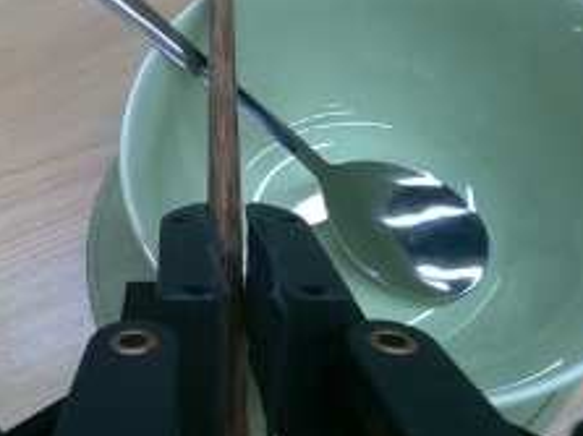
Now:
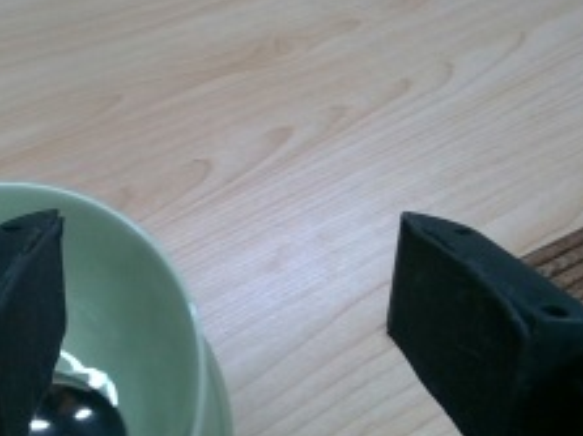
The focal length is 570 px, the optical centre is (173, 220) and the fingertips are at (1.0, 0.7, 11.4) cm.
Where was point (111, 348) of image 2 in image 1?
[459, 154]
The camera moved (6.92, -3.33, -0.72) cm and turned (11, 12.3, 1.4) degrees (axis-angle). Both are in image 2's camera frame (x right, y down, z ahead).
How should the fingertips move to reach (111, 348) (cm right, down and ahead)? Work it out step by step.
In image 1: (459, 154)
Lens distortion: small
With the camera's turn undone = (459, 154) rotated by (-11, -12.3, -1.4) degrees = (317, 260)
Disparity in x = 317 - 111 = 206 px
Pixels from centre = 317 - 173 = 144 px
Depth = (focal length * move right - pixels from centre * move ahead) / disparity = (570 * 6.92 - 144 * (-0.72)) / 206 = (3944.4 - (-103.68)) / 206 = 4048.08 / 206 = 19.7 cm
Right of the camera = (x - centre x) * depth / focal length = (111 - 173) * 19.7 / 570 = -2.1 cm
Down from the camera = (y - centre y) * depth / focal length = (348 - 220) * 19.7 / 570 = 4.4 cm
Offset = (right, down, depth) - fingertips = (-2.1, 4.4, 19.7) - (1.0, 0.7, 11.4) = (-3.1, 3.7, 8.3) cm
Between the fingers? no
